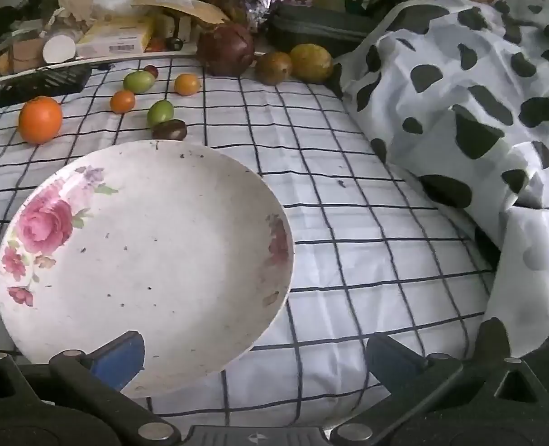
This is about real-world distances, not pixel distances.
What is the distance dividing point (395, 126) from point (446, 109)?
6.5cm

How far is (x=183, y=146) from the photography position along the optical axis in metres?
0.264

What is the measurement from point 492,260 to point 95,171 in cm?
36.1

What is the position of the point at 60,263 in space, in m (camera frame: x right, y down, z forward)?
(-0.150, 0.026, 0.203)

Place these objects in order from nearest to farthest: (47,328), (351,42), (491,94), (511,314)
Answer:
(47,328) → (511,314) → (491,94) → (351,42)

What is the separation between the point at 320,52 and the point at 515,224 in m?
0.323

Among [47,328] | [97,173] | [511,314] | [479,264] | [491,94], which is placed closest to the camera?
[47,328]

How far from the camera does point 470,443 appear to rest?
4.4 cm

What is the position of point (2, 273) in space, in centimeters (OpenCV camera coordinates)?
(-17.3, 2.8, 16.4)

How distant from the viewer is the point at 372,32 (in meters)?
0.413

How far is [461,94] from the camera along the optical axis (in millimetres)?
343

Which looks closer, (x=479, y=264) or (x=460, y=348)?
(x=460, y=348)

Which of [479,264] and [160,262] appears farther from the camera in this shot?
[479,264]

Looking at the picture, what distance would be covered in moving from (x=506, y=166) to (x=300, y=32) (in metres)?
0.326

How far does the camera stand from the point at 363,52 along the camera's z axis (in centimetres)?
41.5

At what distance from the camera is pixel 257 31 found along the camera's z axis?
1.569ft

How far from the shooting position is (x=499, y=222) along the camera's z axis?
0.820ft

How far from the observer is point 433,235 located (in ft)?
0.942

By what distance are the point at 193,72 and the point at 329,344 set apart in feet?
1.263

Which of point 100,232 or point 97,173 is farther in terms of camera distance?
point 97,173

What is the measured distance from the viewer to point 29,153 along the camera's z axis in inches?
11.08

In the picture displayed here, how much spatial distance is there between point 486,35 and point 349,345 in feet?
1.530

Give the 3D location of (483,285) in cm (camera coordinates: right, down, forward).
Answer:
(18.8, 5.1, 25.9)
